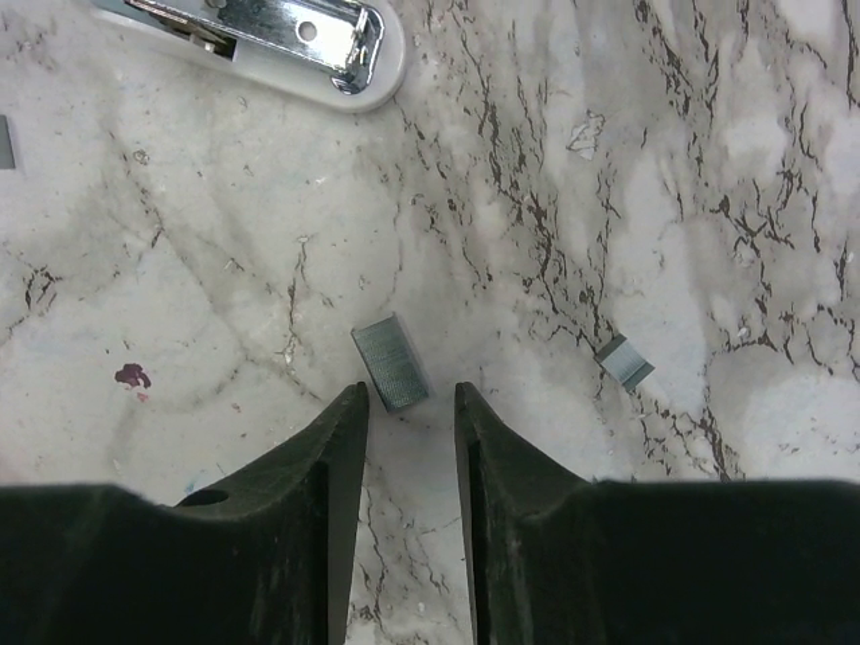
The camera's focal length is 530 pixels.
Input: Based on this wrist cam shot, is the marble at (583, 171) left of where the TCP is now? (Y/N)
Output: N
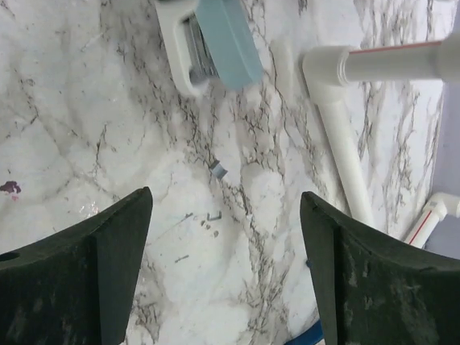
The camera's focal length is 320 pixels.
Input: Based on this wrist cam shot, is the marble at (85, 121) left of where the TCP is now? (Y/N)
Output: Y
